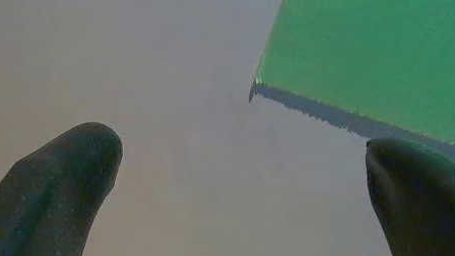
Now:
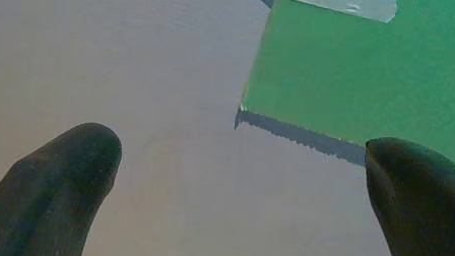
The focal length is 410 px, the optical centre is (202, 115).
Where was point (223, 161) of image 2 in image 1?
[237, 133]
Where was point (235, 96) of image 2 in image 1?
[250, 69]
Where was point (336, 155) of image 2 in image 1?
[347, 129]
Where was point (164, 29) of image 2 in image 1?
[183, 2]
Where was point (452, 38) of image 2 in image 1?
out of view
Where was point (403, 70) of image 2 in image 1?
[417, 45]
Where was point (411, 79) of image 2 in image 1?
[424, 54]
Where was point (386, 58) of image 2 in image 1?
[400, 32]
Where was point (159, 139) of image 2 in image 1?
[175, 111]
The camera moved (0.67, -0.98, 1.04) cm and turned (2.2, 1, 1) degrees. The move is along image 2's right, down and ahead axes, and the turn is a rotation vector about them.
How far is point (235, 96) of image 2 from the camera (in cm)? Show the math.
Same point in image 1: (250, 69)
Lens distortion: small
With the camera's turn undone = (250, 69) rotated by (-2.2, -1, -1) degrees = (242, 84)
Parallax in y = 84 − 96 = -12 px
Pixels from centre = 84 − 115 = -31 px
Depth = (focal length × move down − pixels from centre × move ahead) / parallax = (410 × (-0.98) − (-31) × 1.04) / (-12) = (-401.8 − (-32.24)) / (-12) = -369.56 / (-12) = 30.8 cm
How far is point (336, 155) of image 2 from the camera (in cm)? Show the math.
Same point in image 1: (347, 129)
Lens distortion: small
With the camera's turn undone = (347, 129) rotated by (-2.2, -1, -1) degrees = (340, 142)
Parallax in y = 142 − 155 = -13 px
Pixels from centre = 142 − 115 = 27 px
Depth = (focal length × move down − pixels from centre × move ahead) / parallax = (410 × (-0.98) − 27 × 1.04) / (-13) = (-401.8 − 28.08) / (-13) = -429.88 / (-13) = 33.1 cm
